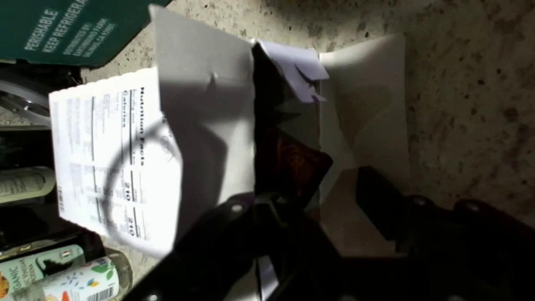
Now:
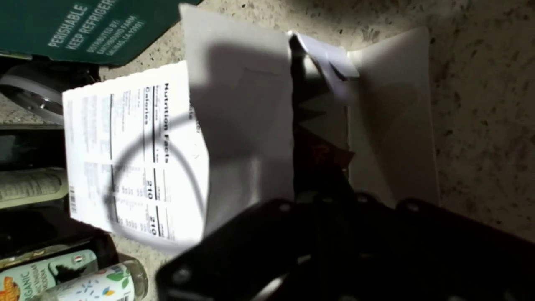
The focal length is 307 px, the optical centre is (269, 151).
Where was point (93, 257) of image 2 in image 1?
[80, 252]
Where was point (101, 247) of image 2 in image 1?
[88, 242]
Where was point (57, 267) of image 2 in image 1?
[45, 262]
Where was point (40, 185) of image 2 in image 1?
[24, 183]
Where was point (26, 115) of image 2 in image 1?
[13, 117]
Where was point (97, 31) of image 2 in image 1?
[70, 34]
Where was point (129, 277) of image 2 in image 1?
[113, 269]
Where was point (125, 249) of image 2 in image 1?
[111, 243]
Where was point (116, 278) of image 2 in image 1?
[100, 270]
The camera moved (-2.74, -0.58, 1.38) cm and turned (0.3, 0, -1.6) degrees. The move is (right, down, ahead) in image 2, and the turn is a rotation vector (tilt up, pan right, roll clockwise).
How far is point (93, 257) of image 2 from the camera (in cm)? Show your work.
Match in image 1: (80, 252)
Lens distortion: small
Without the rotation = (80, 252) rotated by (-0.3, 0, 1.6) degrees = (77, 248)
Parallax in x = 77 - 93 = -16 px
Pixels from centre = 77 - 269 = -192 px
Depth = (focal length · move right - pixels from centre · move ahead) / parallax = (307 · (-2.74) - (-192) · 1.38) / (-16) = (-841.18 - (-264.96)) / (-16) = -576.22 / (-16) = 36.0 cm
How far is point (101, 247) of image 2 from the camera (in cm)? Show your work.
Match in image 1: (88, 242)
Lens distortion: small
Without the rotation = (88, 242) rotated by (-0.3, 0, 1.6) degrees = (85, 239)
Parallax in x = 85 - 101 = -16 px
Pixels from centre = 85 - 269 = -184 px
Depth = (focal length · move right - pixels from centre · move ahead) / parallax = (307 · (-2.74) - (-184) · 1.38) / (-16) = (-841.18 - (-253.92)) / (-16) = -587.26 / (-16) = 36.7 cm
